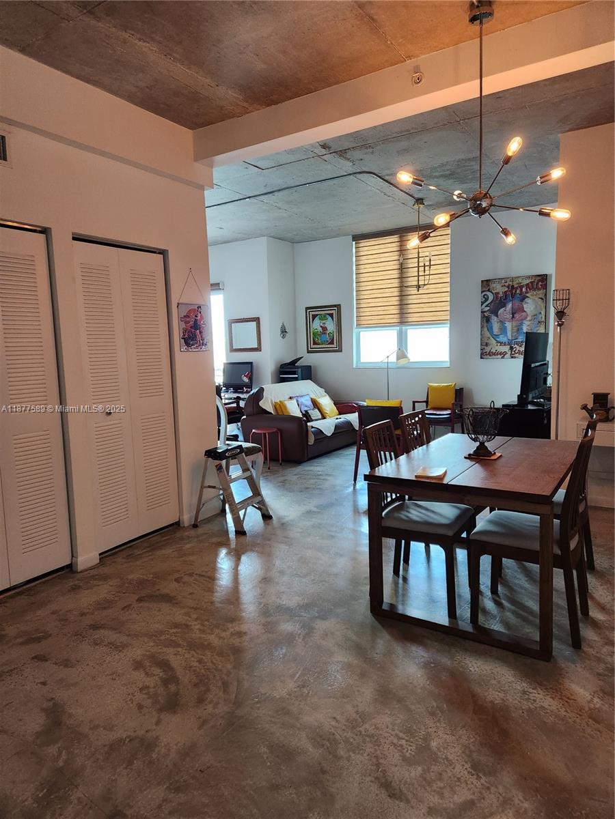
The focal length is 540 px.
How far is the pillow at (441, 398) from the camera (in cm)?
730.1
